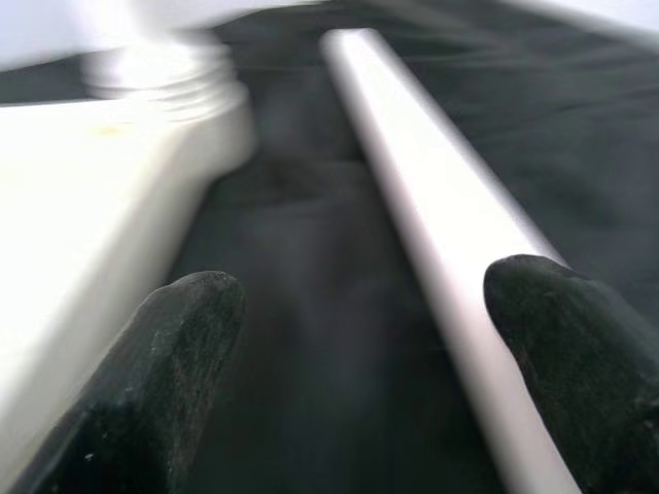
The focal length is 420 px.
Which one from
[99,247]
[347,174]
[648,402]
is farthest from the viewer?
[347,174]

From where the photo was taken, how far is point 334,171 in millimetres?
208

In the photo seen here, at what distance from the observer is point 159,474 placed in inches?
2.41

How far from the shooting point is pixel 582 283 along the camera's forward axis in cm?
7.4

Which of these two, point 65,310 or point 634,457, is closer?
point 634,457

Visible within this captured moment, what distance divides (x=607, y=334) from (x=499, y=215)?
0.09m

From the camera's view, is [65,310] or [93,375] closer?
[93,375]

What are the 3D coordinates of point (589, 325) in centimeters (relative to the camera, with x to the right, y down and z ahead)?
(4.2, 1.4, 6.6)

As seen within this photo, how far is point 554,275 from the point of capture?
7.8 cm

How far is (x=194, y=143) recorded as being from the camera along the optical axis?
210mm

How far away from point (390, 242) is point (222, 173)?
108 millimetres

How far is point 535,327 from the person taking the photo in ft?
0.26

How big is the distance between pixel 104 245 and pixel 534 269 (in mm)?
133

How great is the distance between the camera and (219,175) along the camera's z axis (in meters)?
0.22

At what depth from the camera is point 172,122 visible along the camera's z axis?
21.1 centimetres

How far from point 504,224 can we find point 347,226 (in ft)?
0.20

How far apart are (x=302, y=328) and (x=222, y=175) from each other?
0.12m

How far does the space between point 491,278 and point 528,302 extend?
0.01 metres

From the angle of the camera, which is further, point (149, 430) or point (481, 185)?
point (481, 185)

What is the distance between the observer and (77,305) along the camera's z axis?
0.12 metres

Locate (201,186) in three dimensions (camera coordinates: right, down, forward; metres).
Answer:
(-0.065, -0.028, 0.211)

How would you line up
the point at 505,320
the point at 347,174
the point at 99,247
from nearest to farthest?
the point at 505,320
the point at 99,247
the point at 347,174

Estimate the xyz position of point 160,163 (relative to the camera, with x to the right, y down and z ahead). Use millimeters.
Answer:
(-76, -35, 186)
